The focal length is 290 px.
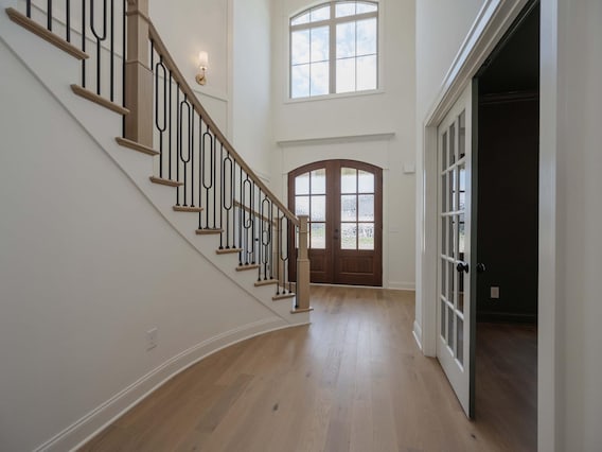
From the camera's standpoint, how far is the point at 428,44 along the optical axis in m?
2.37

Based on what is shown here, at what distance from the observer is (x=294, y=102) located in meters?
5.61

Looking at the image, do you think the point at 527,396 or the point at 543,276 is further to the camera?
the point at 527,396

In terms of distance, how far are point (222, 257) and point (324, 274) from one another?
306 centimetres

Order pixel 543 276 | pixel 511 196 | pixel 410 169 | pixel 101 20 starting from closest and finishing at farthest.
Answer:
pixel 543 276
pixel 101 20
pixel 511 196
pixel 410 169

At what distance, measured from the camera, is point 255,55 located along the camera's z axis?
505 centimetres

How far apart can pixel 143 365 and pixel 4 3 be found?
1.89 m

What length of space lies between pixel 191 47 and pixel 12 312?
3792 millimetres

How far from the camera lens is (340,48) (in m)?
5.42

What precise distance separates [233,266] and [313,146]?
3.47 meters

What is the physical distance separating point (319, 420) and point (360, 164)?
4285 mm

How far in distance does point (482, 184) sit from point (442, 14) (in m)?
2.07

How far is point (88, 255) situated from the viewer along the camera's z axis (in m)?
1.51

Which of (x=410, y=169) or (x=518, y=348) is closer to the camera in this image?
(x=518, y=348)

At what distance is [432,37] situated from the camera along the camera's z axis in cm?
223

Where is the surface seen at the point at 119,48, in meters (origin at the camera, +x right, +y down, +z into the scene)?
(-1.88, -1.84, 3.08)

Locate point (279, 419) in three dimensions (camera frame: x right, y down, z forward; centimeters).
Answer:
(-12, 109, 167)

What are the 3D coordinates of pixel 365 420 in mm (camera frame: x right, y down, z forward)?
(361, 1090, 1648)

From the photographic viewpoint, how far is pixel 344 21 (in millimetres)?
5370

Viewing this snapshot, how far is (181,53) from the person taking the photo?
12.3 feet

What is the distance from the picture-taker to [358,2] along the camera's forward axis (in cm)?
528

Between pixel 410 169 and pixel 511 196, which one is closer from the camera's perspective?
pixel 511 196

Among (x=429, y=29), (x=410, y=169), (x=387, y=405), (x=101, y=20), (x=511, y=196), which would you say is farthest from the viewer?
(x=410, y=169)
